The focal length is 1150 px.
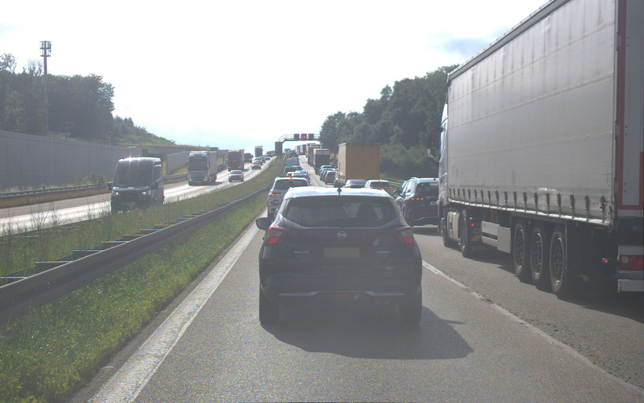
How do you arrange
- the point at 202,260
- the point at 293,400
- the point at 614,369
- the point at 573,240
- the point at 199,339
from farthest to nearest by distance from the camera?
the point at 202,260
the point at 573,240
the point at 199,339
the point at 614,369
the point at 293,400

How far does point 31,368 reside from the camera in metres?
7.96

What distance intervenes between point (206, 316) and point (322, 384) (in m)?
4.57

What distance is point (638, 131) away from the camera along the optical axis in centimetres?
1203

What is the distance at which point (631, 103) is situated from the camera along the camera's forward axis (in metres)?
11.9

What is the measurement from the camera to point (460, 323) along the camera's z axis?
41.2 ft

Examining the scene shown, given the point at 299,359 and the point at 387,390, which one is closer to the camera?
the point at 387,390

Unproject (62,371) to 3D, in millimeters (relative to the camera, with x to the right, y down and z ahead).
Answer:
(-1861, 1250, 8326)

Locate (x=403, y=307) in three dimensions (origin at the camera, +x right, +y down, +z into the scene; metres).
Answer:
(0.87, 1.14, 12.03)

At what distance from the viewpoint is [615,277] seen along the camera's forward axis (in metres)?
14.7

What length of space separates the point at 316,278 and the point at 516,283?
6.66m

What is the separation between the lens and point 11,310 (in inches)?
343

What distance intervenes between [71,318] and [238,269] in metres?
9.74

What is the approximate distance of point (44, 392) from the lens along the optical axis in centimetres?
781

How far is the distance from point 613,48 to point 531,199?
4.95 meters

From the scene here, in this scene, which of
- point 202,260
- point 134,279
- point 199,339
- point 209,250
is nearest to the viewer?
point 199,339

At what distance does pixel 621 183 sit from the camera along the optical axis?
40.1 feet

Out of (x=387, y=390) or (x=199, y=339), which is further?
(x=199, y=339)

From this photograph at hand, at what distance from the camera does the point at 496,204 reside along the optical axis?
20831 millimetres

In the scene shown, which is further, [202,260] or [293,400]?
[202,260]

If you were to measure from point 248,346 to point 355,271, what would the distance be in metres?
1.52

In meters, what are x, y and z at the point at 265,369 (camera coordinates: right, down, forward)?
(-0.44, 1.40, 9.39)

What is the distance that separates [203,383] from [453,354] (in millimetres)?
2576
